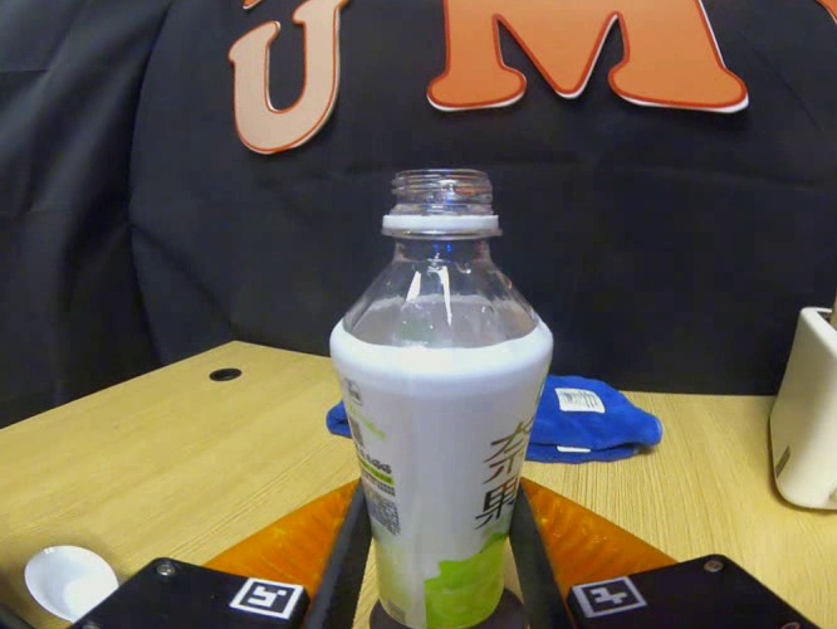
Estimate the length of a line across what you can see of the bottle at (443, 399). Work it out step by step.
Physical span ≈ 4.7 cm
Edge pixels: (340, 378), (533, 418)
Apparent span = √((533 − 340)² + (418 − 378)²) = 197 px
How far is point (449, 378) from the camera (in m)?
0.079
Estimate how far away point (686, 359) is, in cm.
41.0
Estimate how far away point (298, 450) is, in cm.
36.7
